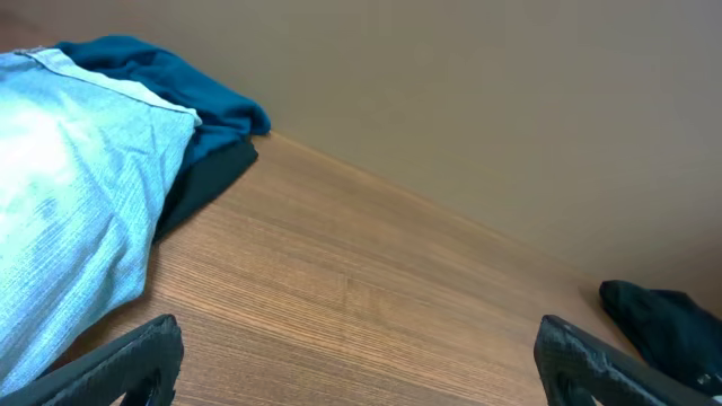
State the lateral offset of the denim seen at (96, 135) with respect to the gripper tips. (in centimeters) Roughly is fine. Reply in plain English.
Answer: Roughly 22 centimetres to the left.
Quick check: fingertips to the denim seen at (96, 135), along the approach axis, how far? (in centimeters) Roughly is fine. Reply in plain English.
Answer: Something like 23 centimetres.
